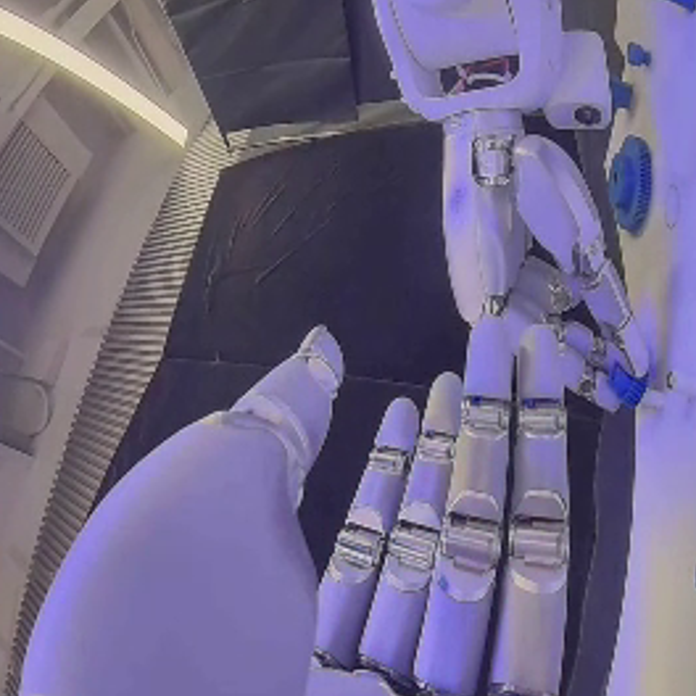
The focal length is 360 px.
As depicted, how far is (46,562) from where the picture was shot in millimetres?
1035

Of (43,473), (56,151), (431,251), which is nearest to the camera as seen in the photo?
(431,251)

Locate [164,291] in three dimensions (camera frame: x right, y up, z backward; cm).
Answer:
(-76.2, 22.4, -139.9)

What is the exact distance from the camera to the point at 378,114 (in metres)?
1.29

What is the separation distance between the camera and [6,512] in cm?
110.8

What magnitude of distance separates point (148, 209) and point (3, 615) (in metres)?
1.93

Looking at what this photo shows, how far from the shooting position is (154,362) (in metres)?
1.24

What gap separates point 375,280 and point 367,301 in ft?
0.18

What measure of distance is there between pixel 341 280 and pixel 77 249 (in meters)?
1.60

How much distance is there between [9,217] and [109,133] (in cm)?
80.0

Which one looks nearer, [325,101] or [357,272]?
[357,272]

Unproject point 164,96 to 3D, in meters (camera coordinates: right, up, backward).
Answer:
(-1.107, 1.403, -2.025)

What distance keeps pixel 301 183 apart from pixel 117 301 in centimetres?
111.8

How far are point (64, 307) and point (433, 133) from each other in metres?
1.81

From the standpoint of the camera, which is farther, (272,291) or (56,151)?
(56,151)

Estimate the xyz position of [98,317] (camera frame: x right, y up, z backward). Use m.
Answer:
(-1.269, 0.193, -1.578)

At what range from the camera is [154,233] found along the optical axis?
65.79 inches

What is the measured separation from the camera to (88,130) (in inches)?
68.24

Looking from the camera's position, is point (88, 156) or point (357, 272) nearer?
point (357, 272)

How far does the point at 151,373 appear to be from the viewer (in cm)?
121.9

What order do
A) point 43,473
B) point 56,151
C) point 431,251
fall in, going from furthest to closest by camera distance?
1. point 56,151
2. point 43,473
3. point 431,251

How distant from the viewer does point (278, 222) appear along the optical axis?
3.981 feet

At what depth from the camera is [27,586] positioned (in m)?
1.02
